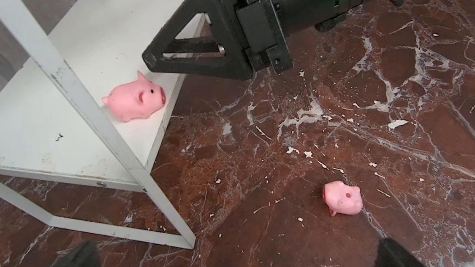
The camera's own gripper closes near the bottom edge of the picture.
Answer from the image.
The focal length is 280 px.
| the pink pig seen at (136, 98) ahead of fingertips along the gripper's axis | 5.9 inches |
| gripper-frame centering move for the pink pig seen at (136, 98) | left: 3.2 inches; down: 0.9 inches |
